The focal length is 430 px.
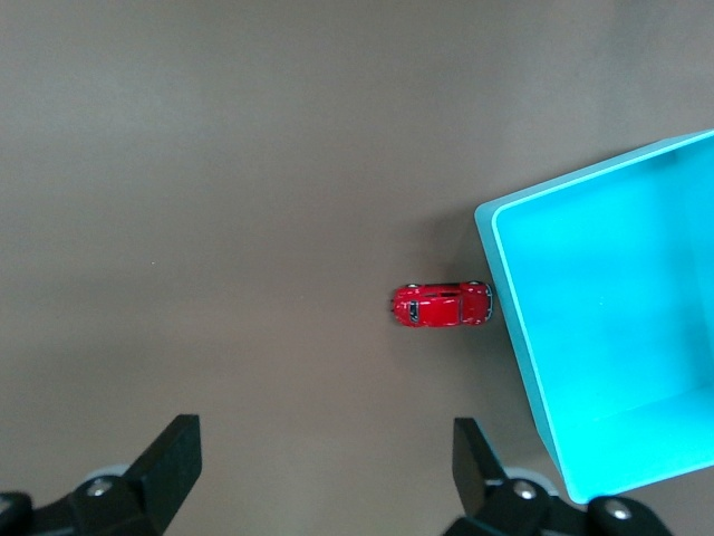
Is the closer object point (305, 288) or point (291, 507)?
point (305, 288)

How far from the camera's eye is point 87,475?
541mm

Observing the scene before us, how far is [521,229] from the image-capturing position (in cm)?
47.3

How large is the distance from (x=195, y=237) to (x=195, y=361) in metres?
0.15

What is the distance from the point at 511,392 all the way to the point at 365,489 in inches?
8.77

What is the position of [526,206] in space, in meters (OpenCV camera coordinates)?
(0.181, -0.069, 0.468)

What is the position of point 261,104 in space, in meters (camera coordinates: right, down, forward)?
(-0.101, -0.171, 0.444)

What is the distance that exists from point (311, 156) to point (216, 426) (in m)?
0.34

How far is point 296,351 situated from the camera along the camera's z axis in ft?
1.66

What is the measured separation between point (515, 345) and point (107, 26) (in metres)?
0.54

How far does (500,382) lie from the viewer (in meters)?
0.52

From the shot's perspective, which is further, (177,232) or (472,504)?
(177,232)

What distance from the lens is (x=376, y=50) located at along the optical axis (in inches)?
17.10

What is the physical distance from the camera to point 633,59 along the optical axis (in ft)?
1.44

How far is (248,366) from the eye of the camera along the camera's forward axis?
510 mm

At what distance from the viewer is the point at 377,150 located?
456 millimetres

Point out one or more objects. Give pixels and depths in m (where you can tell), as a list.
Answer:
- toy (441, 304): 0.462 m
- box (524, 323)

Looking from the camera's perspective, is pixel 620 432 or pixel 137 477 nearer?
pixel 137 477
